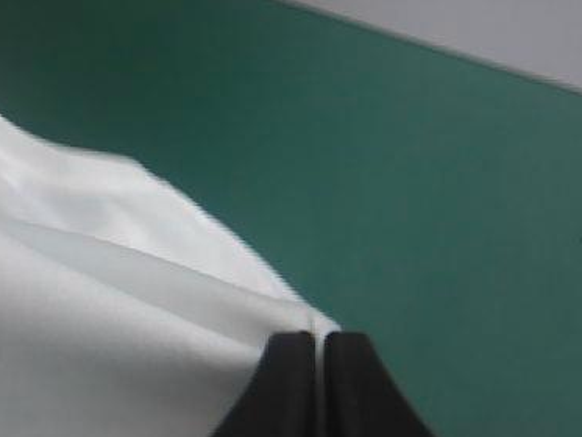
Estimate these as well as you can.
Question: The spot at pixel x=462, y=278 is how far from the camera? [mm]
Answer: 481 mm.

Question: How far away from the viewer does the spot at pixel x=500, y=350 sit? [mm]
Answer: 458 mm.

Question: How far is the spot at pixel x=462, y=278 from the spot at pixel x=340, y=153? [mm]
Answer: 118 mm.

Question: depth from camera for the spot at pixel x=328, y=153
[mm]
Answer: 524 mm.

Question: distance from camera to the spot at pixel x=80, y=147? [mm]
Answer: 513 mm.

Question: Estimate the distance from the camera to the spot at pixel x=323, y=301. [mm]
Answer: 465 mm.

